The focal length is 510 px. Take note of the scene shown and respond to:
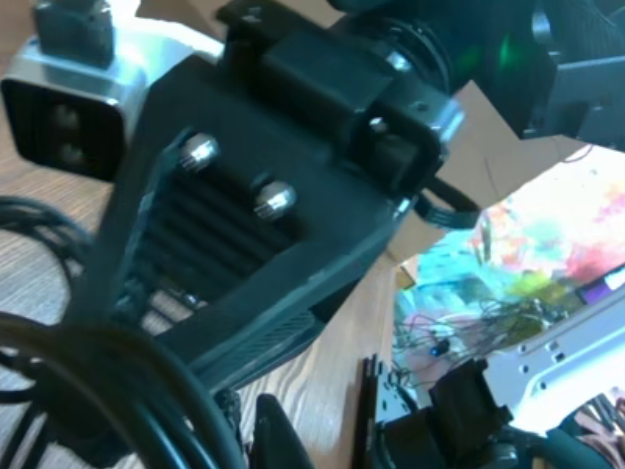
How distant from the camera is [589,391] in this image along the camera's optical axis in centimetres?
41.6

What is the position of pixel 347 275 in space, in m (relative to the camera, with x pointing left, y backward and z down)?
(-0.007, -0.117, 0.009)

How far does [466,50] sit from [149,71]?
0.116 m

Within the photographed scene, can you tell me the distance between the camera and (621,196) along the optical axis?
2.211m

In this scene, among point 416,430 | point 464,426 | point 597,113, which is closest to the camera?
point 597,113

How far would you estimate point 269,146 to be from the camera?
0.118m

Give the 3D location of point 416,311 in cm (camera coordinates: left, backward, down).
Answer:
(-49.4, -254.4, 37.7)

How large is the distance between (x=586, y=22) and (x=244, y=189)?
13.6 centimetres

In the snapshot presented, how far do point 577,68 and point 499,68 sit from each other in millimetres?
30

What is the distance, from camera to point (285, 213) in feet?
0.375

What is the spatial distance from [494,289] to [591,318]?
2.117 metres

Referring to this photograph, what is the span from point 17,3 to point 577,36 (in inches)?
19.82

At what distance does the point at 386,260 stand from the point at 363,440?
0.458m

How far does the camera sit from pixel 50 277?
1.087 ft

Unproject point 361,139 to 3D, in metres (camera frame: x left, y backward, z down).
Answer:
(-0.011, -0.124, -0.023)

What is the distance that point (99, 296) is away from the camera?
102 mm

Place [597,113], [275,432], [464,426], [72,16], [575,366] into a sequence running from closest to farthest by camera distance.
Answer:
[275,432]
[72,16]
[597,113]
[575,366]
[464,426]

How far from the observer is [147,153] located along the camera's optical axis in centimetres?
11.5

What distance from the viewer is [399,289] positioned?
3.043ft

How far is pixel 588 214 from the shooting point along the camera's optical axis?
225.7 centimetres

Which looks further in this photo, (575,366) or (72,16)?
(575,366)

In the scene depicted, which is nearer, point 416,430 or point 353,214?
point 353,214

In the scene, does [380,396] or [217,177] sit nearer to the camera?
[217,177]
